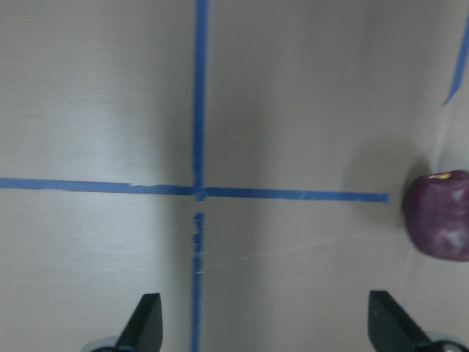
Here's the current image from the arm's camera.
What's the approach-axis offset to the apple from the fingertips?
approximately 15.0cm

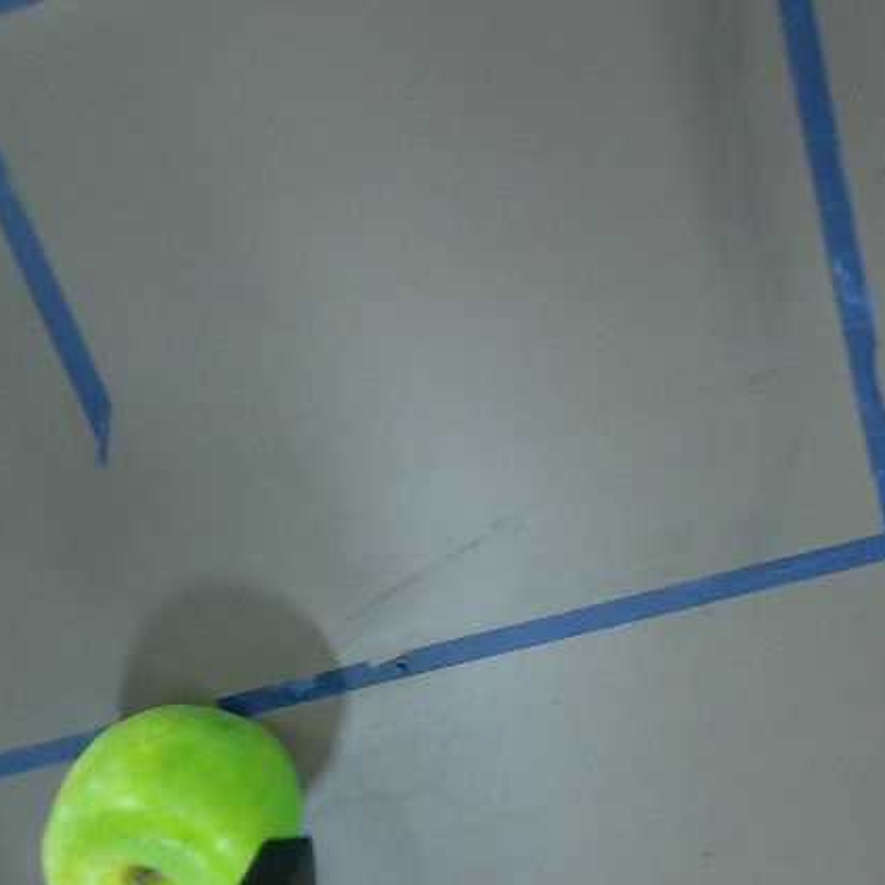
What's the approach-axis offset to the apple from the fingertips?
approximately 13.1cm

